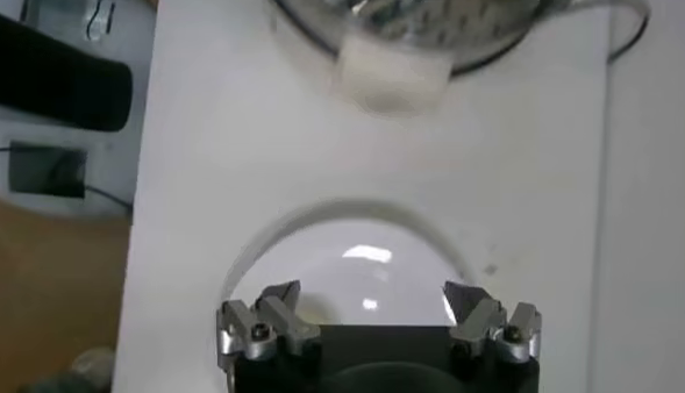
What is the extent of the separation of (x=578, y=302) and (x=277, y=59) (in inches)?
19.78

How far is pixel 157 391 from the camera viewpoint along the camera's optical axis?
0.448 m

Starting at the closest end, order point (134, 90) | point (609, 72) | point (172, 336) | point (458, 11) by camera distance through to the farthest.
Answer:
point (458, 11), point (172, 336), point (609, 72), point (134, 90)

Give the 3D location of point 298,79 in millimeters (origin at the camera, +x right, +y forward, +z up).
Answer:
(-55, 475, 145)

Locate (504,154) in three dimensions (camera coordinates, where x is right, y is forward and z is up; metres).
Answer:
(0.212, 0.492, 0.056)

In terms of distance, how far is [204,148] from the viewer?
18.24 inches

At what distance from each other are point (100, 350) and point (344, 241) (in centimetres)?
113.6

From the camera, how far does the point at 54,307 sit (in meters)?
1.185

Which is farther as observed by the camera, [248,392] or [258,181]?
[258,181]

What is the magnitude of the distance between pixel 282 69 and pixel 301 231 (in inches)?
7.99

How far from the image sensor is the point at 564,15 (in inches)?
19.96

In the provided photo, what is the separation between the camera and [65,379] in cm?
112.1

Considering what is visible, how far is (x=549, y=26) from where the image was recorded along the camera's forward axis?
0.504 meters

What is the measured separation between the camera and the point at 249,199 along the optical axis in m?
0.465

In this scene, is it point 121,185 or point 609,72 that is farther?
point 121,185

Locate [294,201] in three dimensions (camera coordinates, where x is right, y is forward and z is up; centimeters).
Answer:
(-5.8, 46.9, -0.7)

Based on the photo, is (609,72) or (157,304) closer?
(157,304)

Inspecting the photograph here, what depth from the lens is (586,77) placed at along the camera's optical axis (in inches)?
19.82

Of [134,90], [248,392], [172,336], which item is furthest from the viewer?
[134,90]

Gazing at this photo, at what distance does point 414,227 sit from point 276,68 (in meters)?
0.263

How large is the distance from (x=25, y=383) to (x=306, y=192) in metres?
1.290

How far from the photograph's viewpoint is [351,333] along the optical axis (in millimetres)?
165

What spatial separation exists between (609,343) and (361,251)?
13.30 inches
